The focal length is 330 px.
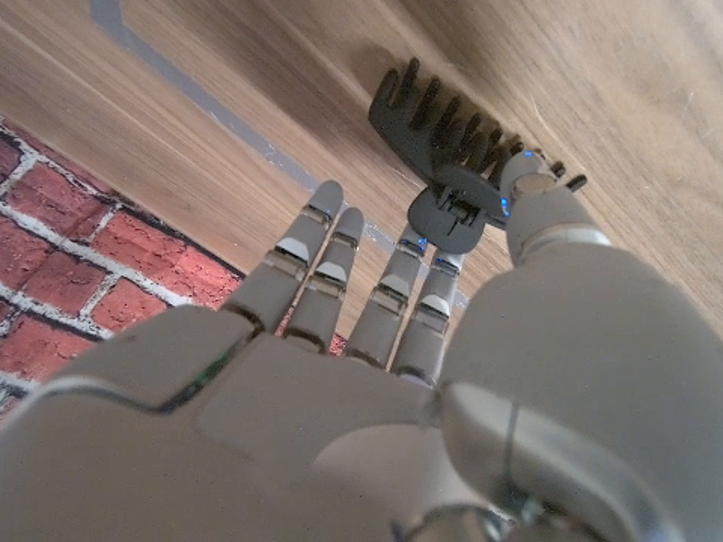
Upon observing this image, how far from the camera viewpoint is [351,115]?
0.649 feet

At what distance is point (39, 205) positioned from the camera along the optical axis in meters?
0.43

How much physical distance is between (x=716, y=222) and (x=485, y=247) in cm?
11.7

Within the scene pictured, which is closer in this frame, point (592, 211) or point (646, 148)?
point (646, 148)

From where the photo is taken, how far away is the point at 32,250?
41.8 centimetres

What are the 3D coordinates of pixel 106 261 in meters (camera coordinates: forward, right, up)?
(0.433, -0.313, 0.010)

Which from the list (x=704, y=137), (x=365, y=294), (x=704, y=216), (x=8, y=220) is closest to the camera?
(x=704, y=137)

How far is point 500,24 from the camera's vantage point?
13.4 cm

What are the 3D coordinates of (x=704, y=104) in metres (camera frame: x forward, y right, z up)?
(0.124, 0.133, 0.059)

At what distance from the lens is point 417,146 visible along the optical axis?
0.16m

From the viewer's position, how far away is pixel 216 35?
0.20m

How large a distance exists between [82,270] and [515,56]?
49.7cm

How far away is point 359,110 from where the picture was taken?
19.3cm

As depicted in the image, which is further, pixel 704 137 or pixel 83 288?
pixel 83 288

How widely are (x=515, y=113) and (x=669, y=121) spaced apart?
0.06 meters

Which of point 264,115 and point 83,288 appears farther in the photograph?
point 83,288

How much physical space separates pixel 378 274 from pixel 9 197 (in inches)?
17.14

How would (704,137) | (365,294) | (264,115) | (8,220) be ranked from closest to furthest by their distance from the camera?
(704,137)
(264,115)
(365,294)
(8,220)

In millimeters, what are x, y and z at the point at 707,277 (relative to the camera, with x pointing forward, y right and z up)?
(178, 196, -4)

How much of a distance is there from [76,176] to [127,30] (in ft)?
1.02

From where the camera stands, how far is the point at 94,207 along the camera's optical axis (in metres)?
0.46

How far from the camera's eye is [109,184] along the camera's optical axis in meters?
0.42

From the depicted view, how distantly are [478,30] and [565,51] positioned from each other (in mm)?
36
